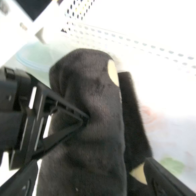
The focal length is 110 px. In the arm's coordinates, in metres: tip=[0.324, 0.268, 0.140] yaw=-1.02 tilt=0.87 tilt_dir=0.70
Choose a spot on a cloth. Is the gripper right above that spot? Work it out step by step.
Cloth: at (90, 103)
Where the gripper would land: (92, 159)
Gap right in the picture ≈ -0.001 m
Gap up in the picture ≈ 0.061 m
Picture right, in the arm's axes = (cos(yaw), sin(yaw)) = (cos(-1.02), sin(-1.02)) = (0.523, -0.852)
Picture up, in the arm's axes = (-sin(yaw), cos(yaw)) = (0.852, 0.523)
Move = gap right × picture right + gap up × picture up = -0.001 × (0.523, -0.852) + 0.061 × (0.852, 0.523) = (0.051, 0.033) m
Goal = tip + move = (0.324, 0.268) + (0.051, 0.033) = (0.375, 0.301) m
Length of the move = √(0.051² + 0.033²) = 0.061 m
Lined up (within 0.02 m)? 0.061 ≥ 0.02, so no
